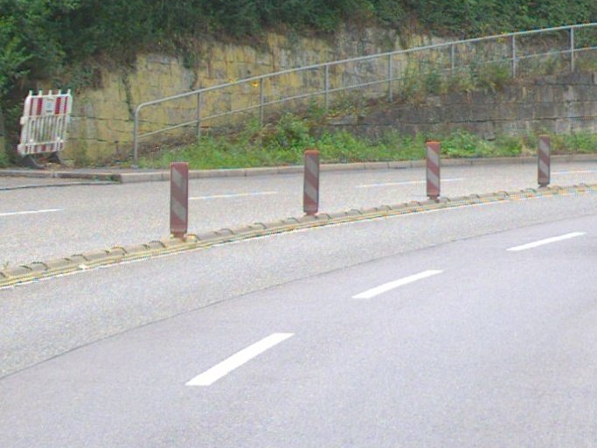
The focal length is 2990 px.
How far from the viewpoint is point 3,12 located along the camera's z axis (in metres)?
41.7

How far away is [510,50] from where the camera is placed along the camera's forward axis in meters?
55.1

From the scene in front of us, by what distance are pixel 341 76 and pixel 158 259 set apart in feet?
87.5

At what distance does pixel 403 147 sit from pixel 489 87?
452cm

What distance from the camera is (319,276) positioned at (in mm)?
22984

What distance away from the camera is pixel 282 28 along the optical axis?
49.6 metres

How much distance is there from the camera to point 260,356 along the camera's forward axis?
16.4m

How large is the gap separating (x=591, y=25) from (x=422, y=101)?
783 centimetres

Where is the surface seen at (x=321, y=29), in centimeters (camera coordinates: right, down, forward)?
(38, -326, 5048)

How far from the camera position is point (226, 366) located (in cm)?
1593

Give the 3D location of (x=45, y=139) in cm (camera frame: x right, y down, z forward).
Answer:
(-371, -123, 4437)

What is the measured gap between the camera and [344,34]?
167ft

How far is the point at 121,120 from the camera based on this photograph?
149 feet

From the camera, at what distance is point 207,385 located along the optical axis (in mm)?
14940

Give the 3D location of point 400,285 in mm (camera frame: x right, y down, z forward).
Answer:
(744, 449, 21900)
